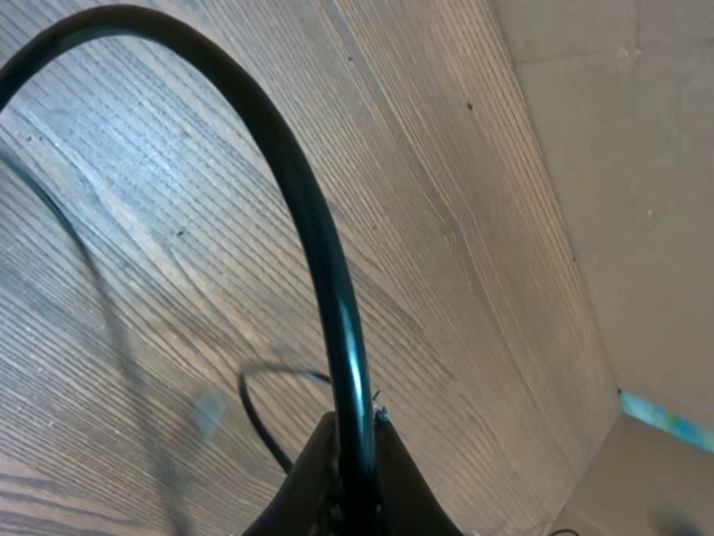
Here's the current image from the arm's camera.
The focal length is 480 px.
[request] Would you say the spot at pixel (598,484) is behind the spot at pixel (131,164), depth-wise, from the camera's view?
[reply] Yes
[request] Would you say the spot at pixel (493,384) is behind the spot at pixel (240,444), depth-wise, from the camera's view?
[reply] Yes
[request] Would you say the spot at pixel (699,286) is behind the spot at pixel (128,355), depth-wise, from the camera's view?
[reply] Yes
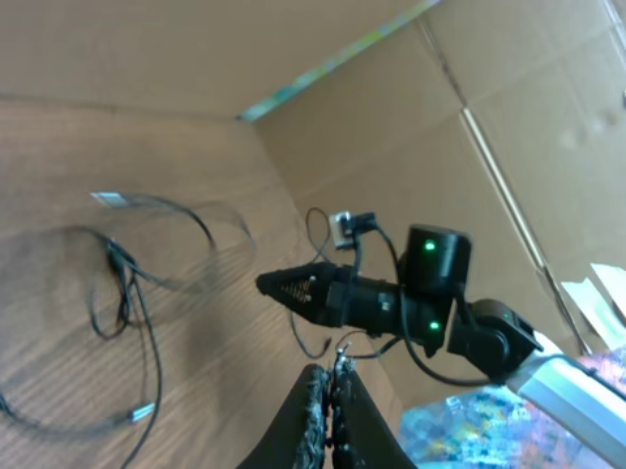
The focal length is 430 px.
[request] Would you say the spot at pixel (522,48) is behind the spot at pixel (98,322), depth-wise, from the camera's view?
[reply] Yes
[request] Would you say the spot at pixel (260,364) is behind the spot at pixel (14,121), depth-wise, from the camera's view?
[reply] Yes
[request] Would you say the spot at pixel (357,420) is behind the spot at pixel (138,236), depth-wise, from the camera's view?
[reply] No
